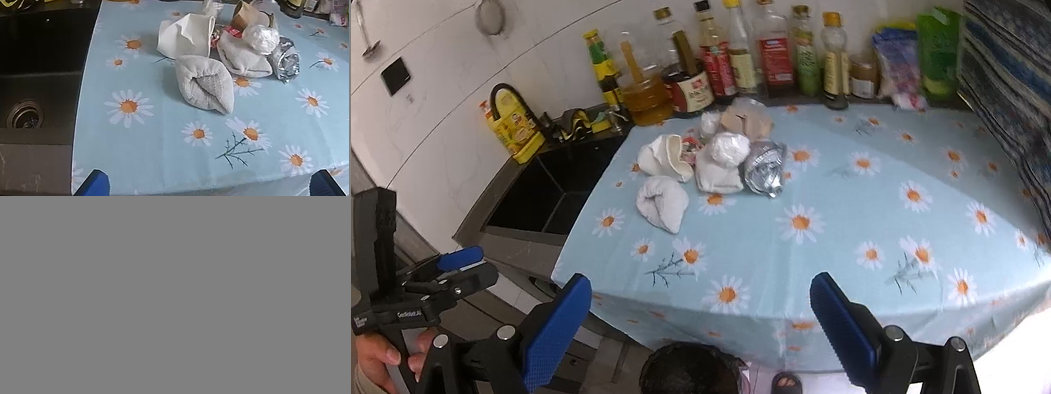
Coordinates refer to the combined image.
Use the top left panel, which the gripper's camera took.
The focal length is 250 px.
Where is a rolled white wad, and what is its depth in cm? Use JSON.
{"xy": [206, 86], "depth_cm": 34.3}
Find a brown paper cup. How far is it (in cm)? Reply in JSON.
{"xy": [245, 16], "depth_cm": 42.1}
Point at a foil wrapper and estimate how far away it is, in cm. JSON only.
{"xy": [285, 64], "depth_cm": 39.5}
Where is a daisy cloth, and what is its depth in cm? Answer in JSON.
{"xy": [291, 124], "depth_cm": 37.3}
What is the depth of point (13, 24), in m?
0.414
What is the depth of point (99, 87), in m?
0.337
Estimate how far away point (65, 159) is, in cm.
26.2
